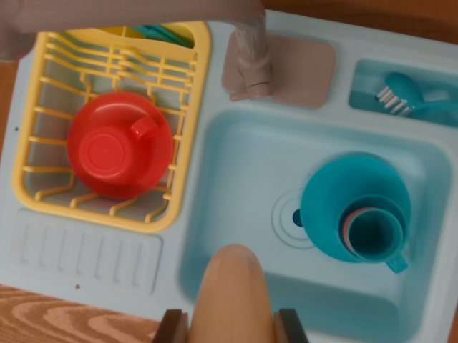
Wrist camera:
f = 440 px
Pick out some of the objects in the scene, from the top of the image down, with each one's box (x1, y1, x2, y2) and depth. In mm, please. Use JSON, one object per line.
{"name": "brown faucet", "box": [0, 0, 272, 99], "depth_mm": 178}
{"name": "toy sink", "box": [0, 12, 458, 343], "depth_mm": 422}
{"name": "yellow dish rack", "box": [12, 22, 211, 233], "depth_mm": 397}
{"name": "teal brush", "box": [132, 25, 192, 47], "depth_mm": 362}
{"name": "teal brush", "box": [376, 73, 458, 116], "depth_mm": 362}
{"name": "red cup", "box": [67, 93, 172, 198], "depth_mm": 375}
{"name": "teal bowl", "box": [300, 154, 411, 262], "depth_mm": 410}
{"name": "teal cup", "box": [341, 207, 408, 274], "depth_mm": 394}
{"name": "red cup", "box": [341, 207, 376, 253], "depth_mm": 356}

